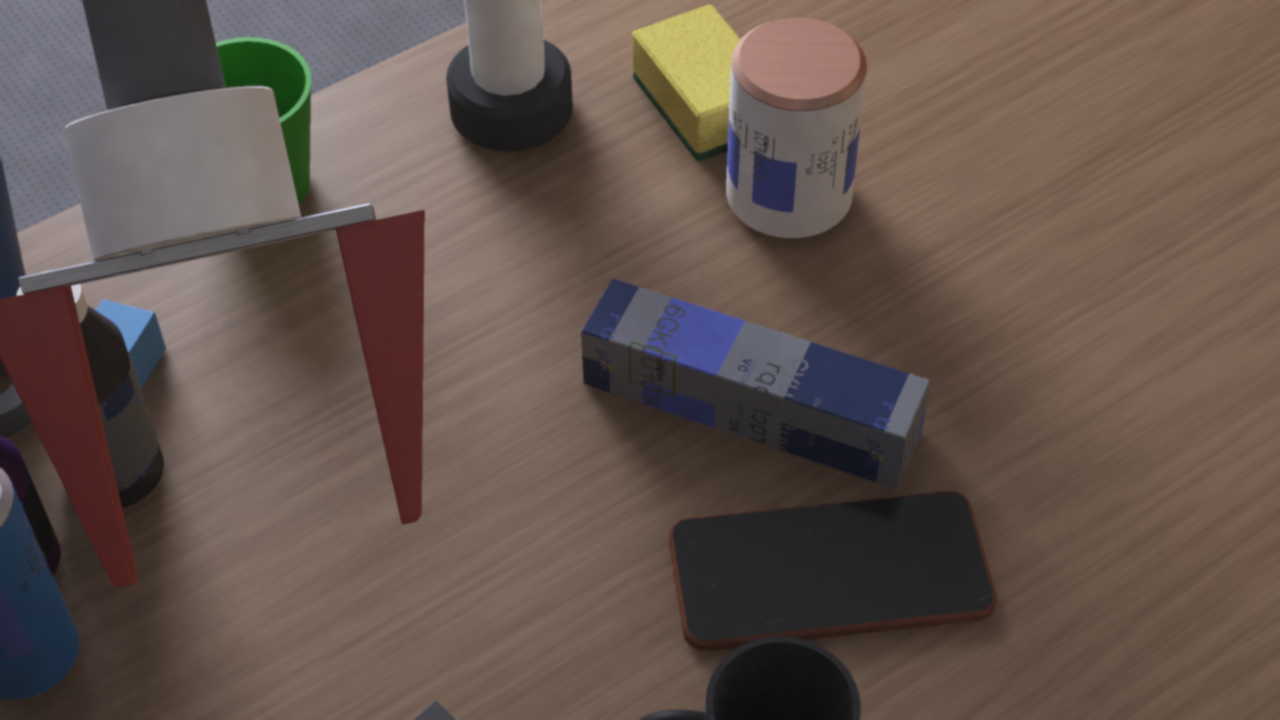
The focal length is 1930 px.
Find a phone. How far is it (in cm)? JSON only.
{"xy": [830, 569], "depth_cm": 96.8}
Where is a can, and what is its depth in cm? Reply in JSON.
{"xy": [794, 126], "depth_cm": 104.5}
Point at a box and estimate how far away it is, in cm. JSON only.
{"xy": [754, 382], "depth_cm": 99.6}
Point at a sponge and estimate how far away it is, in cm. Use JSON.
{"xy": [689, 76], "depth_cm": 115.0}
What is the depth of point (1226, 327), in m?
1.08
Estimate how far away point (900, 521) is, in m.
0.99
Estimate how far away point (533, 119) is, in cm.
114.6
